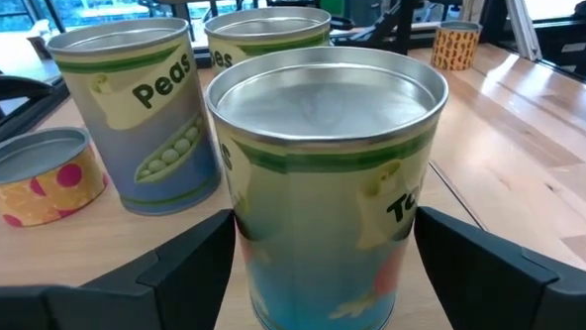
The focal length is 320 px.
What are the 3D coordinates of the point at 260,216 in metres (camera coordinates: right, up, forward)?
(-0.009, -0.014, 0.086)

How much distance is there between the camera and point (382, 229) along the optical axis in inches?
3.34

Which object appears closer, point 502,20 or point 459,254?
point 459,254

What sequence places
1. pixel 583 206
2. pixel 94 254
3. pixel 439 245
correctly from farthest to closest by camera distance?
pixel 583 206 → pixel 94 254 → pixel 439 245

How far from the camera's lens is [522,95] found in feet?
1.325

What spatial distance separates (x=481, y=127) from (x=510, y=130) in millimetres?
27

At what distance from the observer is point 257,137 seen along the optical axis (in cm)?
7.1

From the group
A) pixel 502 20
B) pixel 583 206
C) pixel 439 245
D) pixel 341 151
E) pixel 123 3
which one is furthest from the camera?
pixel 123 3

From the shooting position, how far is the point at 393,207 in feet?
0.271

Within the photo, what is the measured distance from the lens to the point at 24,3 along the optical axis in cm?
311.6

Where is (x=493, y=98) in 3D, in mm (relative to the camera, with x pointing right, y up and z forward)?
(253, 84, 401)

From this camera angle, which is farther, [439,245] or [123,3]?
[123,3]

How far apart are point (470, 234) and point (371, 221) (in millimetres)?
26

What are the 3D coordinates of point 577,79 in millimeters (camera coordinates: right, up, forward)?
(391, 117, 435)

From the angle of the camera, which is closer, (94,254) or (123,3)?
(94,254)

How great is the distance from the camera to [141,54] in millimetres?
147

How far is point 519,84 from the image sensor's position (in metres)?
0.430

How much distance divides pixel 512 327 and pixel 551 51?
0.748 meters

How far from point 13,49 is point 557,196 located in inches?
164.52

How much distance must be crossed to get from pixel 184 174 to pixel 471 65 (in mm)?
488

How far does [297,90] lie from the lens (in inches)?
4.18

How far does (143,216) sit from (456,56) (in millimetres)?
483

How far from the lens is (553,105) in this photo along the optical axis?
376 mm
